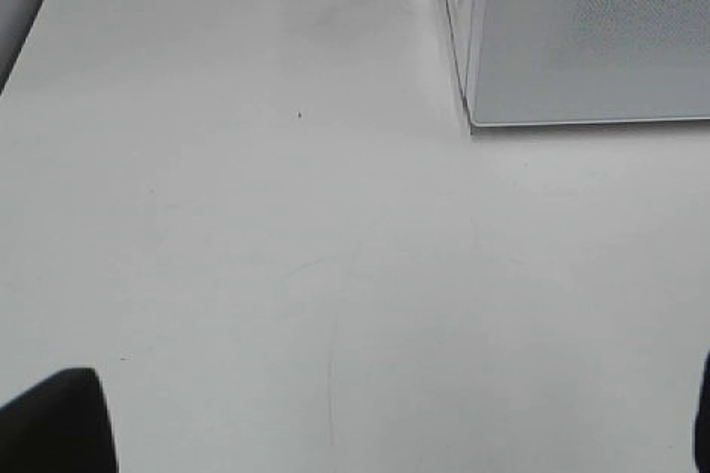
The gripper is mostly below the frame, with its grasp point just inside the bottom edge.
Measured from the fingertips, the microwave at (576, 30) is 40.7 centimetres away.
